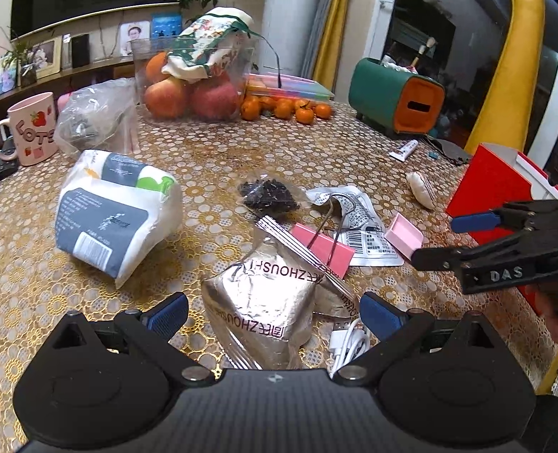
**Compare the depth of the silver foil pack at (262,307) and the table at (241,149). Which is farther?**
I think the table.

**What's the depth of the point at (251,129) in this frame? Report lengths in mm. Roughly is fine.**
About 408 mm from the camera.

**Distance between the silver foil pack at (262,307) and the point at (170,134) please
Report lengths in mm. Roughly is fine.**
Roughly 327 mm.

**Camera-to-point at (170,134) range? Report lengths in mm. Roughly is fine.**
Estimated at 363 mm.

**Which has the larger distance to the camera, the point at (322,173) or the point at (457,426)?**
It's the point at (322,173).

**In this photo, does the point at (100,283) lie less than 100 mm from the point the shot was taken from? (yes/no)**
No.

**Camera distance of the point at (167,22)? Report lengths in mm. Roughly is fine.**
1211 mm or so.

**I'm wondering how far the point at (251,129) is from the table at (241,149). Report lengths in mm. Roughly is fine.**
Roughly 82 mm in a straight line.

